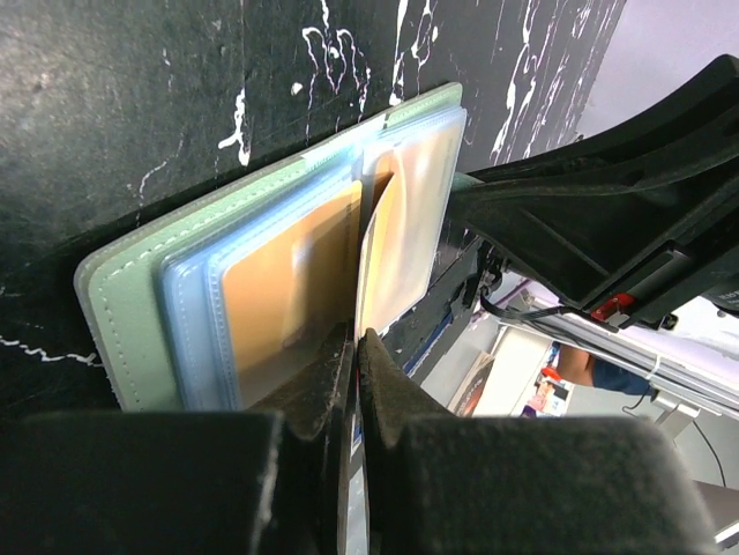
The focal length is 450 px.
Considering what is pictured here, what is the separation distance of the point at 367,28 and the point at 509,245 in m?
0.130

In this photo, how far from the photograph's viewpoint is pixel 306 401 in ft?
0.281

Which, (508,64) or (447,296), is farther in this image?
(447,296)

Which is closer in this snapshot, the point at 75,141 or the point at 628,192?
the point at 75,141

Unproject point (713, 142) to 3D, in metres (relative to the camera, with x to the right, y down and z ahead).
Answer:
(0.120, -0.047, 0.152)

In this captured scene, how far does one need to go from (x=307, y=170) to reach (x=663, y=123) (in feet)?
0.498

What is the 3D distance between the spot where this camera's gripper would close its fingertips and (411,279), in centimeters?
5.3

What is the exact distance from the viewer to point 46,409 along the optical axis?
0.082 meters

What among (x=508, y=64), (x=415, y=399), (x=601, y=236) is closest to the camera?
(x=415, y=399)

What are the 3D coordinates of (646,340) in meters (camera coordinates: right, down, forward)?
(0.454, 0.095, 0.714)

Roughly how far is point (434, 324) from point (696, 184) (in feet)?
0.669

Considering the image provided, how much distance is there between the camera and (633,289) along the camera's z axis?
195mm

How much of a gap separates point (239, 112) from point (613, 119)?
664 millimetres

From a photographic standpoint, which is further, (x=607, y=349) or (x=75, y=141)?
(x=607, y=349)

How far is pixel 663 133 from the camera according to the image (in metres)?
0.179

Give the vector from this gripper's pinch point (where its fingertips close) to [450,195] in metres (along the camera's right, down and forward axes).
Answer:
(0.044, -0.059, 0.065)

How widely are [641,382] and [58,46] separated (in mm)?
892

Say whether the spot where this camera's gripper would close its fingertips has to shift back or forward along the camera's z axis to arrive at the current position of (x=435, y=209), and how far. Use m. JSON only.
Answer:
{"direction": "forward", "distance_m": 0.037}

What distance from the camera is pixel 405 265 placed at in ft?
0.596

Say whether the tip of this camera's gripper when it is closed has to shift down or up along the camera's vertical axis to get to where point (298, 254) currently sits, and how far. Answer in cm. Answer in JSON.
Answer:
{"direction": "up", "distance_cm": 2.6}

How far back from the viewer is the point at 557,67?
33.7cm

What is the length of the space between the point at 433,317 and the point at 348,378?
229mm

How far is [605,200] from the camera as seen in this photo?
18.3 cm

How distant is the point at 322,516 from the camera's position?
0.063m

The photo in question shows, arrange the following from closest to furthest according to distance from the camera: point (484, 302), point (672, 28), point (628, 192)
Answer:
point (628, 192), point (484, 302), point (672, 28)

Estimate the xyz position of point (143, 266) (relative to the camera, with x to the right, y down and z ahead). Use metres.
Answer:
(-0.039, -0.003, 0.082)

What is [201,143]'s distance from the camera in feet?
0.287
